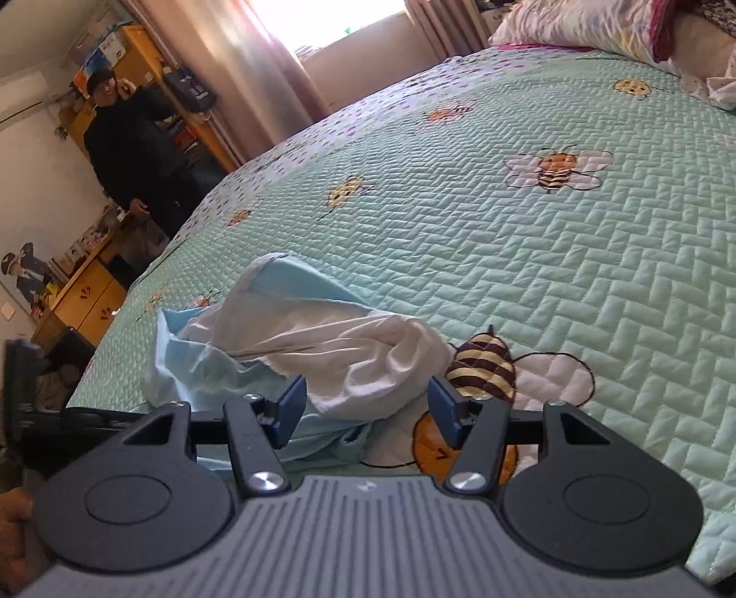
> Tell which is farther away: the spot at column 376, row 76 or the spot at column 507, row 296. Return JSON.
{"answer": "spot at column 376, row 76"}
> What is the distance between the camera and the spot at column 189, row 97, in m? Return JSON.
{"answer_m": 1.82}
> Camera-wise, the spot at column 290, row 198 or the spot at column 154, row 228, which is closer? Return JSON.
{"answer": "spot at column 290, row 198"}
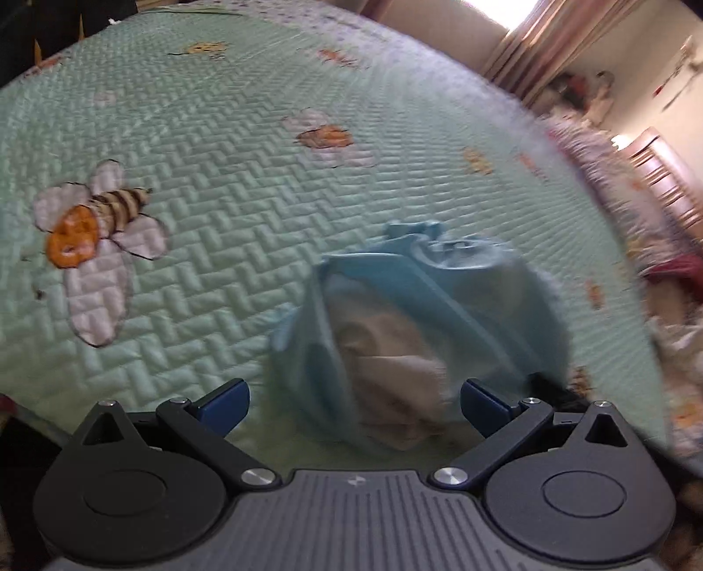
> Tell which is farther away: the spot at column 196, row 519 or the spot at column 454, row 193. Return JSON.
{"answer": "spot at column 454, row 193"}
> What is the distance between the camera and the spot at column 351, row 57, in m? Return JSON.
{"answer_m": 0.66}
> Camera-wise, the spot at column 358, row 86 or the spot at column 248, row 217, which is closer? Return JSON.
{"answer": "spot at column 248, row 217"}
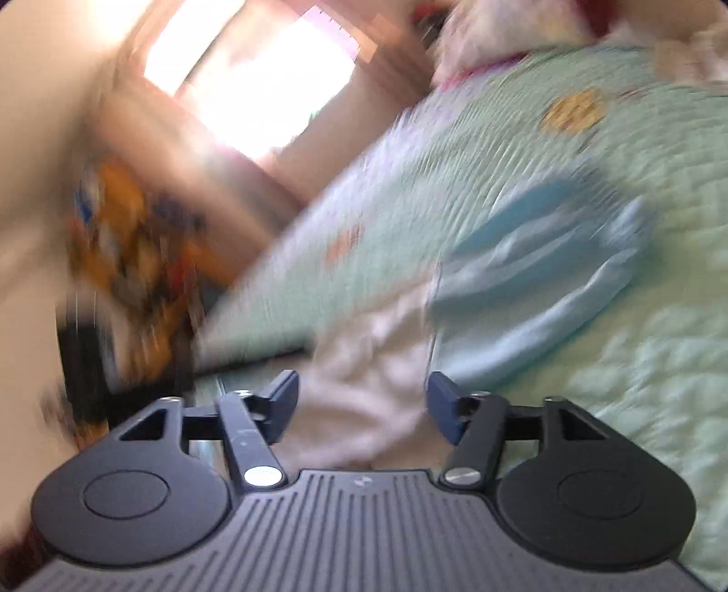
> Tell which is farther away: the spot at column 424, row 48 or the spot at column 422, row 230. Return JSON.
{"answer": "spot at column 424, row 48"}
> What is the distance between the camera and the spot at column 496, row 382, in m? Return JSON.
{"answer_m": 0.15}
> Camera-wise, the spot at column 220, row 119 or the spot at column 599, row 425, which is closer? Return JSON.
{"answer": "spot at column 599, row 425"}
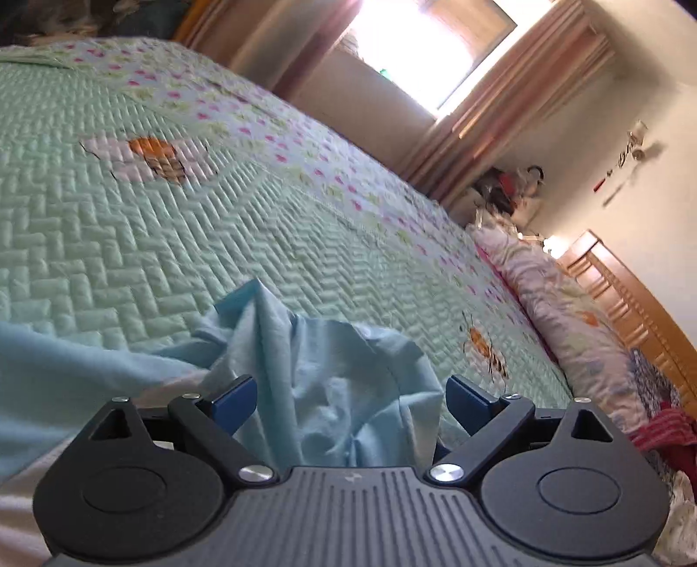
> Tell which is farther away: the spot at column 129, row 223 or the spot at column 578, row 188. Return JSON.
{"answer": "spot at column 578, row 188"}
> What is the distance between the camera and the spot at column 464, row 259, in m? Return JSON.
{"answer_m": 0.97}
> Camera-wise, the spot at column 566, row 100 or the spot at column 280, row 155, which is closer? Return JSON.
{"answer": "spot at column 280, row 155"}
